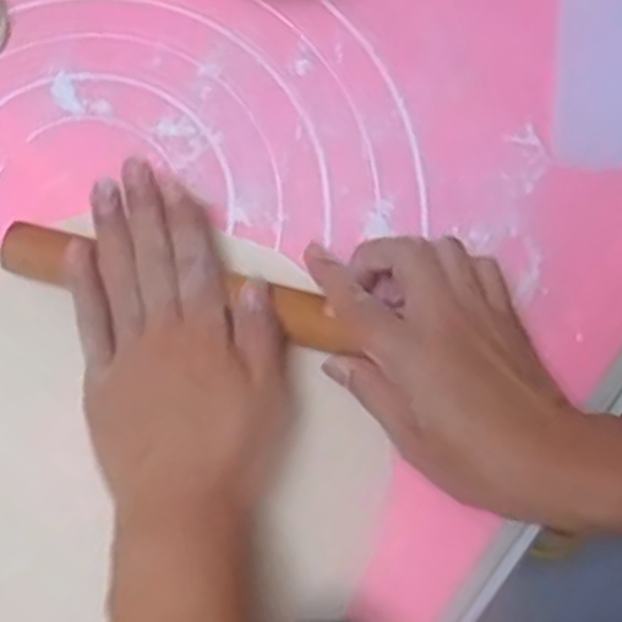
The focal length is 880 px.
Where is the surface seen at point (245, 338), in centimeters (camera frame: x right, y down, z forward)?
(-3.0, 1.2, 40.0)

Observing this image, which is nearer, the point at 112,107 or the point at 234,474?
the point at 234,474

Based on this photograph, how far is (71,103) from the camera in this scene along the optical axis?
0.455m

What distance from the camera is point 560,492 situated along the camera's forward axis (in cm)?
36.3

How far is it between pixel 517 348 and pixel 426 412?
2.09 inches

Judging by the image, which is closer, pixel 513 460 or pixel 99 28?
pixel 513 460

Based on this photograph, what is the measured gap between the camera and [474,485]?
0.383 m

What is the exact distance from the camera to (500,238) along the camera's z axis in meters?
0.459

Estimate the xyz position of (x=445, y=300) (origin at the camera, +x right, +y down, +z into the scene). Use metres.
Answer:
(0.058, -0.005, 0.390)

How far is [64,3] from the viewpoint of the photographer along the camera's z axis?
0.469 metres

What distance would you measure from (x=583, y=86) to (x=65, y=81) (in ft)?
0.914

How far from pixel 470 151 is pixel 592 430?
6.53 inches

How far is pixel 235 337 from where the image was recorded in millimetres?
400

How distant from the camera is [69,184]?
44.7 centimetres

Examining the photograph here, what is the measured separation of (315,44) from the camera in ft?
1.548

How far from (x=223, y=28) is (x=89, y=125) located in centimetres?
9.2

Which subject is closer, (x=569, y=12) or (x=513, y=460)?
(x=513, y=460)

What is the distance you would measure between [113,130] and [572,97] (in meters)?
0.246

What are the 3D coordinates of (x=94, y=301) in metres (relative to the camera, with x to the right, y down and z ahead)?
(-0.101, -0.005, 0.407)

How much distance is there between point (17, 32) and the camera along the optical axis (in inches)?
18.16

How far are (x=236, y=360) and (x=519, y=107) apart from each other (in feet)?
0.688
